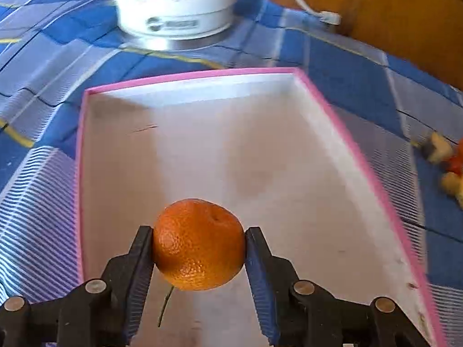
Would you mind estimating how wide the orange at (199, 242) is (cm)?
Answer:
About 3.5 centimeters.
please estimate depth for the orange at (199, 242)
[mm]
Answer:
About 97 millimeters.
